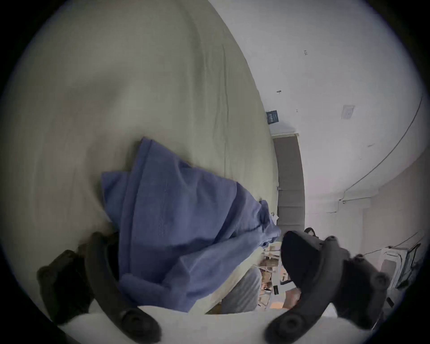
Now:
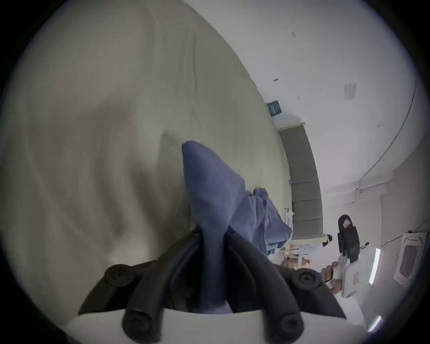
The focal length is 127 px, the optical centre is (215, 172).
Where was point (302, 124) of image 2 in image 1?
[295, 135]
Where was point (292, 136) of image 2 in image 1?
[285, 145]
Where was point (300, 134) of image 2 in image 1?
[292, 144]
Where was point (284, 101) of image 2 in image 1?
[282, 112]
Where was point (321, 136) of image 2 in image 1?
[312, 148]
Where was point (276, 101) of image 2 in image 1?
[275, 111]
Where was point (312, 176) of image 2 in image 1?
[299, 185]
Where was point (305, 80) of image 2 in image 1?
[307, 95]
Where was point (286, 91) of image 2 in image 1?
[286, 103]
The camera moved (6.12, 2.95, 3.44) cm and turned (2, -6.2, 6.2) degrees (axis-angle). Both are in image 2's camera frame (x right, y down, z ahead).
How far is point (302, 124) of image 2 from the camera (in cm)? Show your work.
Match in image 1: (295, 135)
Lens distortion: too large to triangulate
Depth ≈ 111.1 cm
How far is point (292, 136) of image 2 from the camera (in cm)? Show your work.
Match in image 1: (285, 145)
Lens distortion: too large to triangulate
Depth ≈ 112.6 cm
